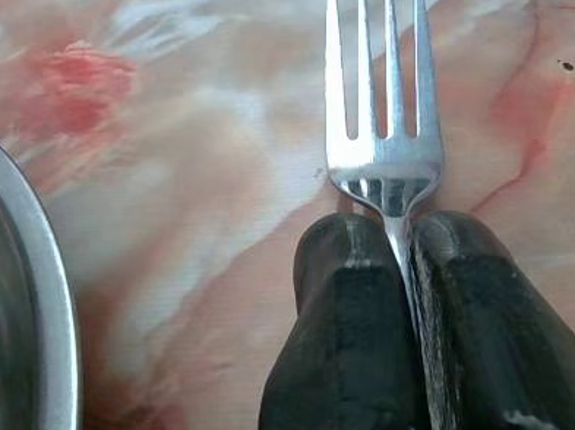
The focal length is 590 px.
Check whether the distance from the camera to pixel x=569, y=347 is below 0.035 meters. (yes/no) no
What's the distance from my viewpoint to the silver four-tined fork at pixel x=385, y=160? 0.135 meters
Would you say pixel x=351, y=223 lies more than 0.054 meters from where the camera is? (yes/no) yes
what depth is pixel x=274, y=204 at 0.133 meters
